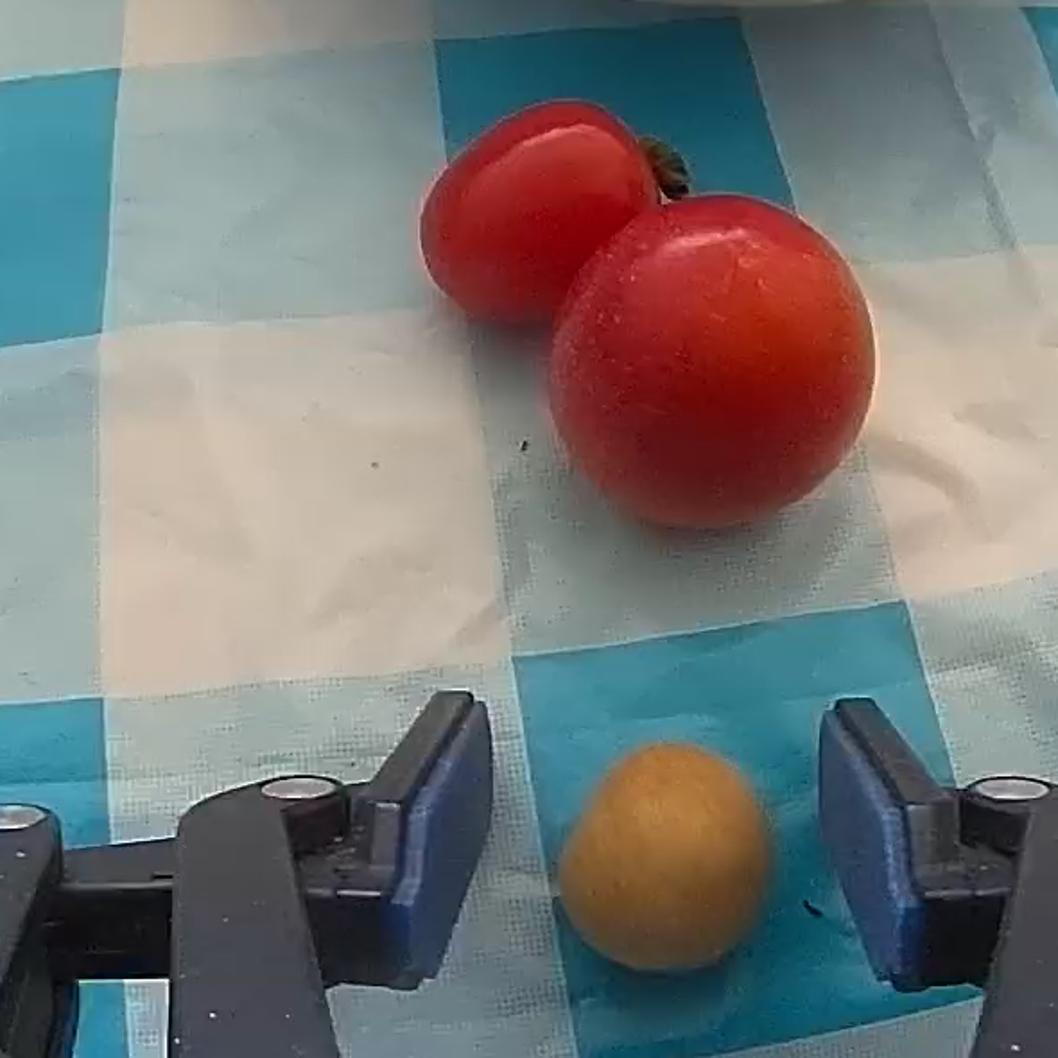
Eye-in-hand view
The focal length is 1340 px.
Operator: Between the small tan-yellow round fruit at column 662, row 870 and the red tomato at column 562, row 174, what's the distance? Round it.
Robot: About 4 inches
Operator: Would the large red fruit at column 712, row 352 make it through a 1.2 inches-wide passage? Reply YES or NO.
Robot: NO
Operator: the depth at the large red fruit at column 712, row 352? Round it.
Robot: About 6 inches
